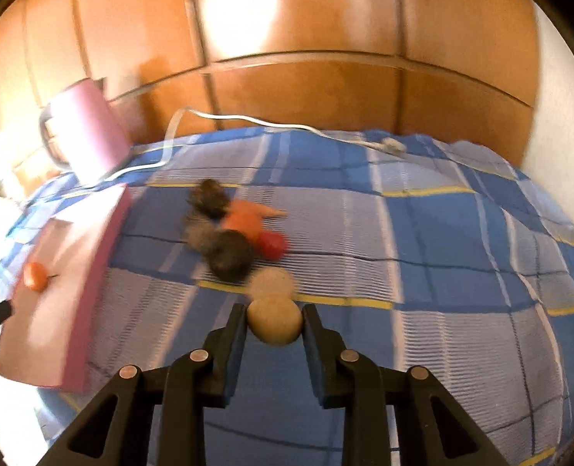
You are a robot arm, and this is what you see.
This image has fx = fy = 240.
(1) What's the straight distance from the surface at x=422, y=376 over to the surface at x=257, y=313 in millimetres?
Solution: ~76 mm.
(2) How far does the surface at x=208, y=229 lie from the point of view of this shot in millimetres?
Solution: ~212 mm.
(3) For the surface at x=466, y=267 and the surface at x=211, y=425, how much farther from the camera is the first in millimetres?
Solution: ~80 mm.
